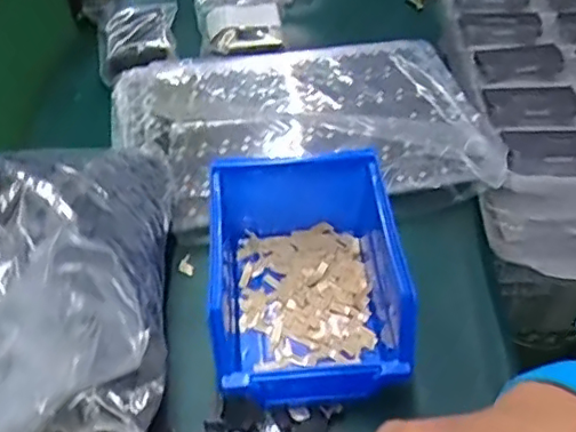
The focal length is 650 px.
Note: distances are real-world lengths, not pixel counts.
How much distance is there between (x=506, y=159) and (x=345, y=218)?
5.17 inches

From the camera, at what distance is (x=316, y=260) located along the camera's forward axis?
0.438m

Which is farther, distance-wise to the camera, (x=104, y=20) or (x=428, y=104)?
(x=104, y=20)

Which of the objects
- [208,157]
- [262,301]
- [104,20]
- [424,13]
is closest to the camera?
[262,301]

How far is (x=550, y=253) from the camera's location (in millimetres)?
508

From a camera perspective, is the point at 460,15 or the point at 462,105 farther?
the point at 460,15

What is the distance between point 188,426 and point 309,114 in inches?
10.15

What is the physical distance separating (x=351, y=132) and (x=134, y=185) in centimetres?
18.1

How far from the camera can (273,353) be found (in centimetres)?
39.4

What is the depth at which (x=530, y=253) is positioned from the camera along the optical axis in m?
0.507

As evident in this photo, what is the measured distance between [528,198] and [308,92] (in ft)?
0.627

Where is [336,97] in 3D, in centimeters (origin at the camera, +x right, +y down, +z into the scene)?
(4.0, -9.7, 53.8)

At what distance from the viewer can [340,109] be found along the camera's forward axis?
1.706ft

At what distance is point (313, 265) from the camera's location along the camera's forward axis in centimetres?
43.4

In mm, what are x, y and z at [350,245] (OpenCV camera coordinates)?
(42, 20, 447)

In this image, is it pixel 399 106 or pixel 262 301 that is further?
pixel 399 106

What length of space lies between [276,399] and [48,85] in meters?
0.373

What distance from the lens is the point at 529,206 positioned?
0.496 metres

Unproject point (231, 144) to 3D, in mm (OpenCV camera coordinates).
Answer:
(-43, -55, 501)

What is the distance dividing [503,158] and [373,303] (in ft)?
0.510

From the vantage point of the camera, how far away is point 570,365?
27.2 cm

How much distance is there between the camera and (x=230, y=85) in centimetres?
54.8

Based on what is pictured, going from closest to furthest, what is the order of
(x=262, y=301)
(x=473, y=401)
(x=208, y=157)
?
(x=473, y=401), (x=262, y=301), (x=208, y=157)
